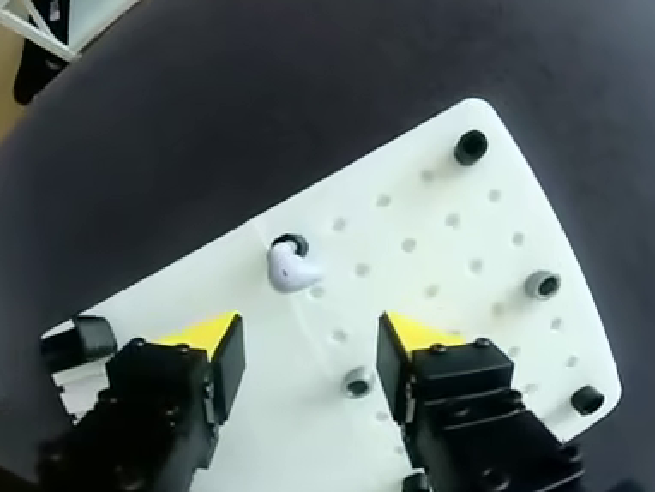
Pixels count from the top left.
Not the pixel distance, the real one: how far is the spot at pixel <472, 407> from the white perforated board at pixel <455, 208> (meters)? Digits only.
Answer: 0.084
Not the pixel distance, the real one: how far is the spot at pixel <563, 275> from the spot at pixel <184, 143> (meters)? Digits only.
Answer: 0.186
Not the pixel distance, the real one: how far is the spot at pixel <510, 239> from the spot at pixel <237, 124> (meters)? Digits only.
Answer: 0.132
Not the pixel distance, the real one: how far is the spot at pixel <573, 150> from the spot at pixel <530, 208> (meters)? Digits only.
Answer: 0.037
Is the spot at pixel <510, 239> at less than 0.1 m from the camera? True or false?
Answer: false
How far off is the spot at pixel <573, 150> from whoever took this picture (meters)? Digits only.
Answer: 0.129
